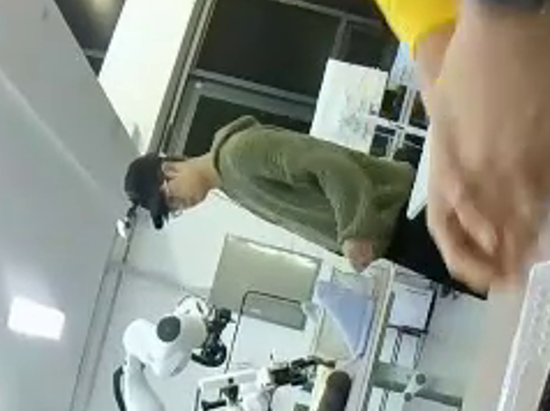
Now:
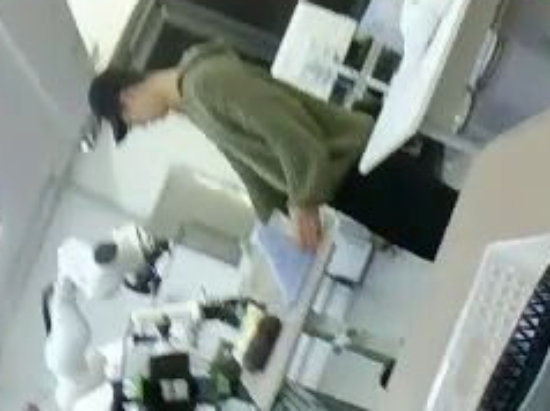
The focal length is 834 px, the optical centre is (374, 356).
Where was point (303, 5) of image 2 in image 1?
[333, 62]
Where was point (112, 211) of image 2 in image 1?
[172, 288]
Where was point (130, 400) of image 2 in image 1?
out of view
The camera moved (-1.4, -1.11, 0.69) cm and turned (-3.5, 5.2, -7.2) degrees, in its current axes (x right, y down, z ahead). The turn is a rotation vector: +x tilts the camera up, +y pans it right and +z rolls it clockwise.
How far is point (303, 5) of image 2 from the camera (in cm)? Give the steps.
Match in image 1: (333, 62)
Lens distortion: too large to triangulate
Depth by eye: about 518.5 cm
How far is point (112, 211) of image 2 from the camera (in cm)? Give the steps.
Match in image 1: (172, 288)
Lens distortion: too large to triangulate
Depth by eye: about 569.0 cm
